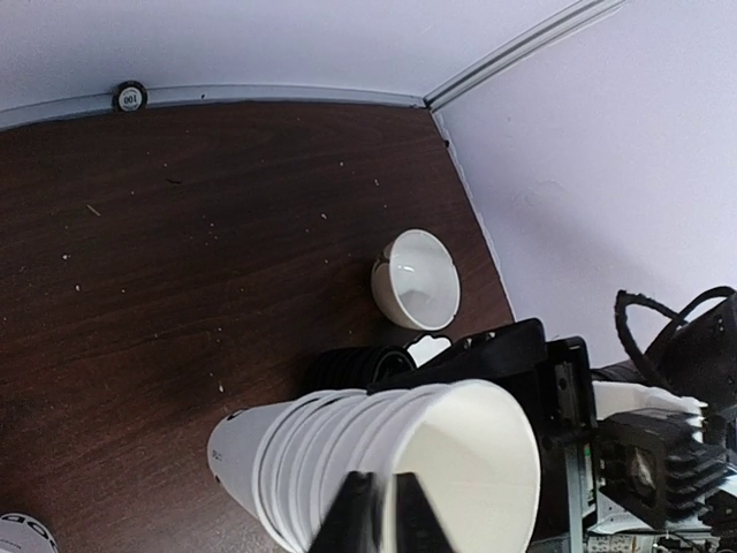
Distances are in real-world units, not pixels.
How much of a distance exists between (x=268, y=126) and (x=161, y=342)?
0.273m

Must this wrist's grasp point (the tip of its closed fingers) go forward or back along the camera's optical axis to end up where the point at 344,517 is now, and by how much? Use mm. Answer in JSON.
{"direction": "back", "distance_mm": 24}

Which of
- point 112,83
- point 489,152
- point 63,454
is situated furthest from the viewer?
point 489,152

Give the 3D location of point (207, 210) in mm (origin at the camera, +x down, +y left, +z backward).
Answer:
(-75, 166, -346)

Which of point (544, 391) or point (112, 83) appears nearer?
point (544, 391)

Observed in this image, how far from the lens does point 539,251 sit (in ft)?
2.213

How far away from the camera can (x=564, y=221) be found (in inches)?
24.57

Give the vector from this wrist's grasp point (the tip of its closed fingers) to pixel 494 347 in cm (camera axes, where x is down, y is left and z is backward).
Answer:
(-2.8, -4.8, -6.6)

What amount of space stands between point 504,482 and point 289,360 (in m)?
0.269

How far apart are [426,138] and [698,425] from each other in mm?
615

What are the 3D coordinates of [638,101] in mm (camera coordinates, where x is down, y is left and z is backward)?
(-295, -412, -471)

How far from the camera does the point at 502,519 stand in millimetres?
136

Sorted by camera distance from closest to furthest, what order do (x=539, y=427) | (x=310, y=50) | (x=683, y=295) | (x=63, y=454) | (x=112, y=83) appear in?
(x=539, y=427)
(x=63, y=454)
(x=112, y=83)
(x=310, y=50)
(x=683, y=295)

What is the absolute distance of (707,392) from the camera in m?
0.142

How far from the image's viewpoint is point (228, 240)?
355 millimetres

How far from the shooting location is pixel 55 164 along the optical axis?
24.8cm

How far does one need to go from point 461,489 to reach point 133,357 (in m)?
0.268

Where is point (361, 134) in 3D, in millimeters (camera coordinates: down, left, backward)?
(-217, 25, -517)

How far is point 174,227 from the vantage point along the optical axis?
320 millimetres

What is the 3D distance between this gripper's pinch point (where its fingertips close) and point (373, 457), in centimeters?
0.9

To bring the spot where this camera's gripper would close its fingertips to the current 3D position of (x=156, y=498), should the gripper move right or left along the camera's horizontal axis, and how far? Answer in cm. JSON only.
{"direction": "left", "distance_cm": 18.5}

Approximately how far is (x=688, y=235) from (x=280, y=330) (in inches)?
24.22

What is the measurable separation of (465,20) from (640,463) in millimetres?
560

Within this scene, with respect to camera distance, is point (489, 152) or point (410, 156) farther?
point (489, 152)

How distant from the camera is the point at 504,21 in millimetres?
475

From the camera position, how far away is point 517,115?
24.26 inches

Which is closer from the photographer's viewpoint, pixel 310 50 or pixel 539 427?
pixel 539 427
